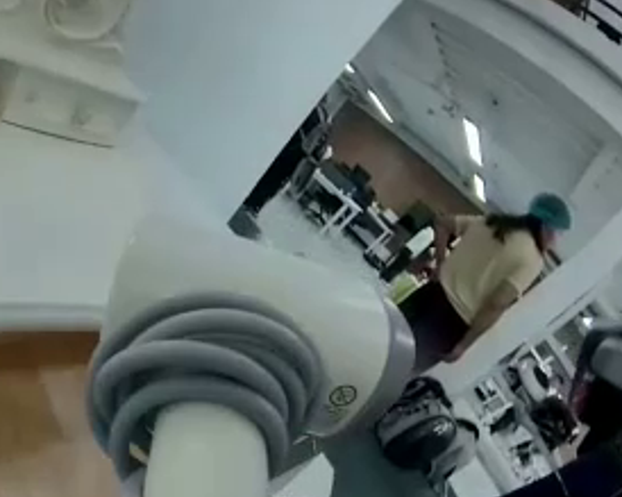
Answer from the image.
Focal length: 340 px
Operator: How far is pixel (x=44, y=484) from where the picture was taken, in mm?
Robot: 179mm
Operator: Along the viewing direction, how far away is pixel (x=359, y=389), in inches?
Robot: 5.1in
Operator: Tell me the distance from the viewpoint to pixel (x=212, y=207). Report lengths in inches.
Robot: 21.5in
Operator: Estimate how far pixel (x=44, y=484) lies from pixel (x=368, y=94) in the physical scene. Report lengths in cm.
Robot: 578.2cm
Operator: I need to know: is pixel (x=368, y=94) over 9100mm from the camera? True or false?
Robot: False
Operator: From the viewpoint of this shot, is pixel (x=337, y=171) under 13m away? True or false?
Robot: True
